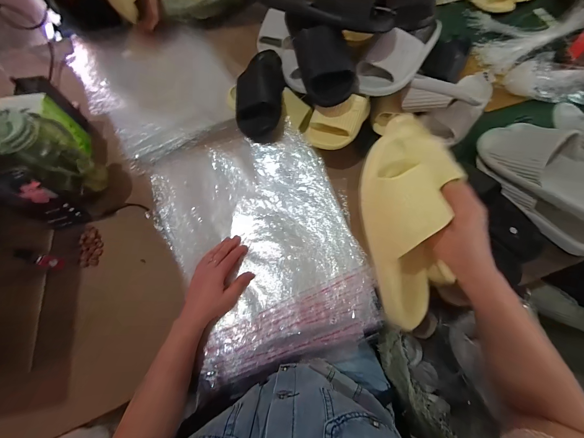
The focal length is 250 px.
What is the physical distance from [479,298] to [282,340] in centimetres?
31.2

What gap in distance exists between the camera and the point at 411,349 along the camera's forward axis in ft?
2.139

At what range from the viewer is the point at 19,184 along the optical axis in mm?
425

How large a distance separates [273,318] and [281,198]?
0.240 metres

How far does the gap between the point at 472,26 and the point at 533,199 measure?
0.593m

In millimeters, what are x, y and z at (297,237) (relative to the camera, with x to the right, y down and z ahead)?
(12, 37, 514)

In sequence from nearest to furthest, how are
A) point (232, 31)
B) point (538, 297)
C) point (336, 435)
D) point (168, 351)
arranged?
point (336, 435)
point (168, 351)
point (538, 297)
point (232, 31)

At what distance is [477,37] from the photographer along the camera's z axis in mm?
748

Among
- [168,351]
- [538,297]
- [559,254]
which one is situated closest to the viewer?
[168,351]

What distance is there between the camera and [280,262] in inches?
19.52

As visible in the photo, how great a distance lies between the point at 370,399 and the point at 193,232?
436mm

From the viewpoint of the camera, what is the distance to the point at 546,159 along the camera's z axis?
48.0cm

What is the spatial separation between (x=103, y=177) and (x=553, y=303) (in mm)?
1061

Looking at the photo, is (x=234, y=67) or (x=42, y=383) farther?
(x=234, y=67)

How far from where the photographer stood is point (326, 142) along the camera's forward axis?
549mm

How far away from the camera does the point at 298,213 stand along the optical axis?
0.533m

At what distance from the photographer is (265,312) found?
1.509ft

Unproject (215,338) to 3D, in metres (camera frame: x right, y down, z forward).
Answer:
(-0.135, 0.212, 0.448)

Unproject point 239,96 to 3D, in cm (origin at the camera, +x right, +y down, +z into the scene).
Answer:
(-11.4, -26.5, 54.9)

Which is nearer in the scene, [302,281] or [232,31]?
[302,281]

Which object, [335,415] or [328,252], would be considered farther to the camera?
[328,252]

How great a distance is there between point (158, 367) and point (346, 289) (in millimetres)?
341

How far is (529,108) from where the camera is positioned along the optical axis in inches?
25.58
